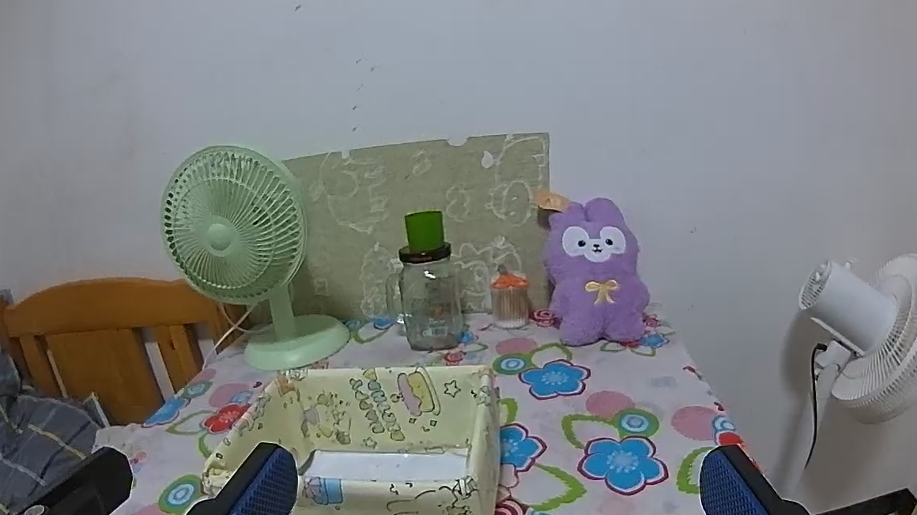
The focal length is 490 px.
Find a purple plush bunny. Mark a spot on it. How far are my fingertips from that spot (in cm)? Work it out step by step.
Where the fingertips would meet: pixel (501, 444), depth ≈ 12.9 cm
Purple plush bunny: pixel (590, 251), depth ≈ 66.9 cm
Forward = object depth - fingertip depth = 66.9 - 12.9 = 54.0 cm
Right of the fingertips ≈ 13.0 cm
Down from the fingertips ≈ -11.9 cm
Straight-line distance = sqrt(forward^2 + right^2 + down^2) = sqrt(54.0^2 + 13.0^2 + (-11.9)^2) = 56.8 cm
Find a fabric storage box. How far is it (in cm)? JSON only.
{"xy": [398, 451], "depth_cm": 43.7}
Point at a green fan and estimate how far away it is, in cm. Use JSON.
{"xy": [235, 230], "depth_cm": 54.0}
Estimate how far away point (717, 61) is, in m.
0.656
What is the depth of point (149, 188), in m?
0.749
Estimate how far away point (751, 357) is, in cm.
83.0
